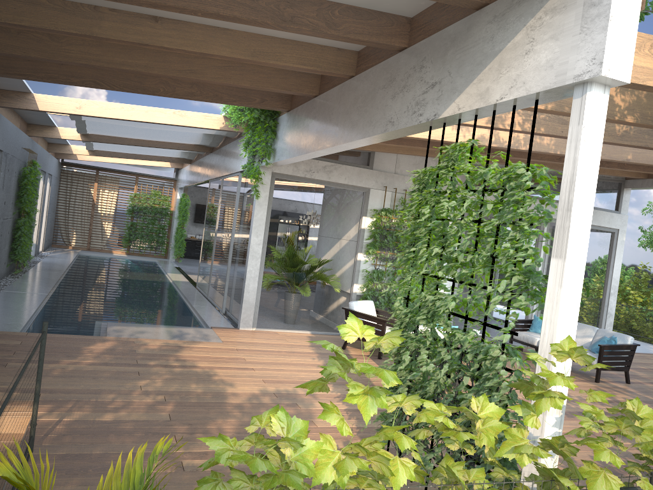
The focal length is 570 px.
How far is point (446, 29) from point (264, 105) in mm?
4078

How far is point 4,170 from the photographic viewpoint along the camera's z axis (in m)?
10.3

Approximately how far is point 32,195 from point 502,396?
1187 centimetres

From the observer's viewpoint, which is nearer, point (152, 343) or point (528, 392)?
point (528, 392)

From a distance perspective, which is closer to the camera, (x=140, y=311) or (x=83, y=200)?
(x=140, y=311)

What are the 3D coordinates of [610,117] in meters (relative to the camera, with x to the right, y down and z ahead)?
(2.89, -1.30, 5.76)

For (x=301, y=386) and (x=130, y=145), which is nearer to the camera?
(x=301, y=386)

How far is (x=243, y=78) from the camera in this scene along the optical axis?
259 inches

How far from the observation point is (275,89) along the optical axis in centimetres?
673

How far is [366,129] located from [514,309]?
2.69 m

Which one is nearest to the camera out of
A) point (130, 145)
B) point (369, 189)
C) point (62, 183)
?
point (369, 189)

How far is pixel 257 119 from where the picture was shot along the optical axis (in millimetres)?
8475

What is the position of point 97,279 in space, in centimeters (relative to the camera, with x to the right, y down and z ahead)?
(-564, 84, 1392)

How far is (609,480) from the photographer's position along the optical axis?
2.23m

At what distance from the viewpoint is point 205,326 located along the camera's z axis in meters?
9.70

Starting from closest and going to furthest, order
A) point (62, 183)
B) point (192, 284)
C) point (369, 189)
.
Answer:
point (369, 189) < point (192, 284) < point (62, 183)

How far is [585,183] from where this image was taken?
291 centimetres

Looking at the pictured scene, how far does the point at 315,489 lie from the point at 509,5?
3.43 metres

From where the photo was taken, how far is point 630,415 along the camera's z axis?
2654 mm

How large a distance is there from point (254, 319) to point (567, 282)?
23.1ft

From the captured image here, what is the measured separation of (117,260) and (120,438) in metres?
16.0

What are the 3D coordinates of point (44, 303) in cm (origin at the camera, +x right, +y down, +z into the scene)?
(-492, 102, 989)

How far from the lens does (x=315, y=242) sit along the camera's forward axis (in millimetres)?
9764
